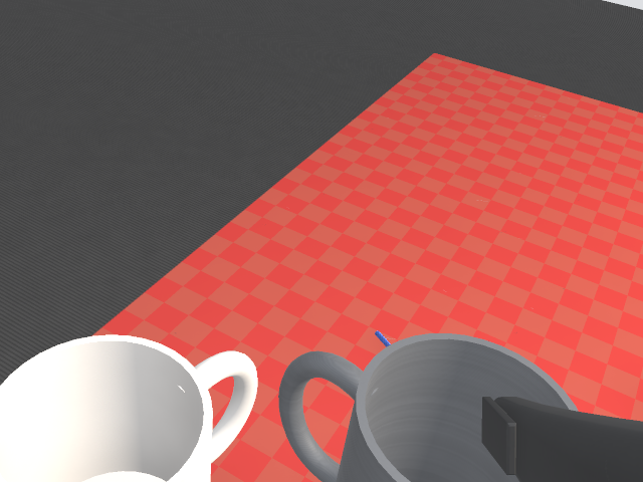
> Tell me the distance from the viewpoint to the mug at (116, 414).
27.2 cm
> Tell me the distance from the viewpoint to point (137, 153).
226.3 cm
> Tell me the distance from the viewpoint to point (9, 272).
173.3 cm
